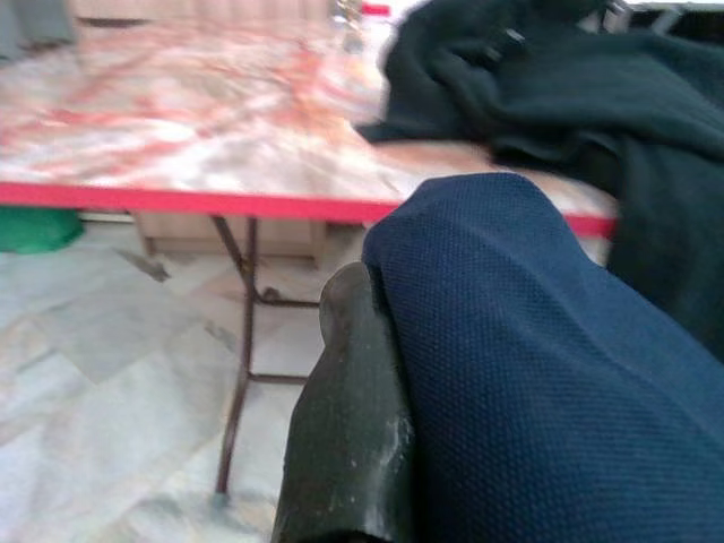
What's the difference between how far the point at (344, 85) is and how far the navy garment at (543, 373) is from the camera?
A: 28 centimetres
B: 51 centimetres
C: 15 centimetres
B
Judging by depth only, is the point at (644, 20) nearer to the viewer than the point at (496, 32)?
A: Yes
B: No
B
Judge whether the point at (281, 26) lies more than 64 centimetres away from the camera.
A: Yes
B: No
A
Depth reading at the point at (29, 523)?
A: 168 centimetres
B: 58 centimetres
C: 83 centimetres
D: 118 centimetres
C
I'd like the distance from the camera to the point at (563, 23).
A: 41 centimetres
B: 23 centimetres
A
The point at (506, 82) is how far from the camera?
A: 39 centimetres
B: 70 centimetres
A
